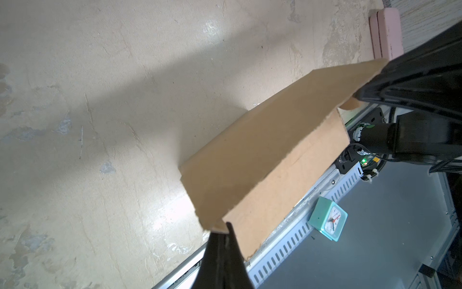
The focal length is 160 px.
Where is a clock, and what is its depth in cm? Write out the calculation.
Position in the image: (328, 218)
Endpoints: (313, 212), (343, 225)
Apparent span = sqrt((343 - 313)^2 + (225 - 212)^2) = 33 px
Real span ≈ 7.0 cm
Distance = focal length * real span / apparent span = 160 * 7.0 / 33 = 33.9 cm
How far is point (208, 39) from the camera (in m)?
0.268
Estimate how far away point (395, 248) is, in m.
0.448
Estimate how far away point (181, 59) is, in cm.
25.3
